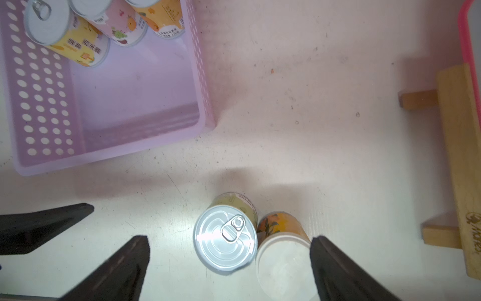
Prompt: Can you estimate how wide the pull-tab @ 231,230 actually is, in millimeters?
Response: Roughly 20 mm

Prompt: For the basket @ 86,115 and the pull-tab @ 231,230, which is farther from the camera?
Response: The basket

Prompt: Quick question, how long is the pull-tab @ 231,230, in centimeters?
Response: Roughly 3.3 cm

